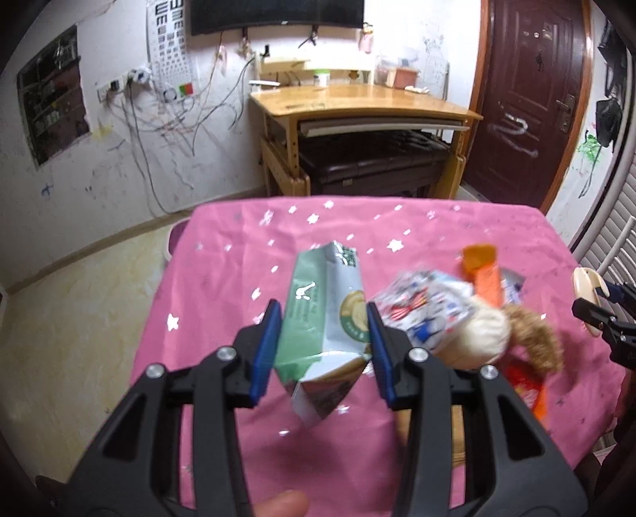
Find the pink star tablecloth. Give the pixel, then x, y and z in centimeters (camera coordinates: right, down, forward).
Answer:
[278, 227], at (-4.8, -2.7, 27.3)

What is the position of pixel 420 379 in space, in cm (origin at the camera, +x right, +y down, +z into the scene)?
(3.2, 4.1, 6.6)

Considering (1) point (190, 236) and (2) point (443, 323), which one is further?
(1) point (190, 236)

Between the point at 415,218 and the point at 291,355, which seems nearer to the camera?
the point at 291,355

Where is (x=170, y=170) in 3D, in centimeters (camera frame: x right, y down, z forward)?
(-91.5, -48.7, 122.3)

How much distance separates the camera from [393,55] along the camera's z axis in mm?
1193

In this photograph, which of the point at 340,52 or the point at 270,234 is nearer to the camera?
the point at 270,234

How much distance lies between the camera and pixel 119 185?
1098 millimetres

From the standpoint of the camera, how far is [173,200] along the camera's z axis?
1.362m

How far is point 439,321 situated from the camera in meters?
0.128

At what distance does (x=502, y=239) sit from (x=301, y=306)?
300mm

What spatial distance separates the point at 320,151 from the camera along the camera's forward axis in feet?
3.533

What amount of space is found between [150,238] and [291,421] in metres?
1.692

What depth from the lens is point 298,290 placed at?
0.122 m

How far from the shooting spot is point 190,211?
1464 mm

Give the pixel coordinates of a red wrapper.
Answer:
(525,382)

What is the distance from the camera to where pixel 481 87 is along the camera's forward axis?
1.227 metres

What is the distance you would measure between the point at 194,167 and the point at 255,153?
1.278 ft

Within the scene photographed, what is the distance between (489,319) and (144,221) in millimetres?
1815

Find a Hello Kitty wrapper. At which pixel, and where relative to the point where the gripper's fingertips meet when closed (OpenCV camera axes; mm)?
[421, 306], offset (67, 3, 22)
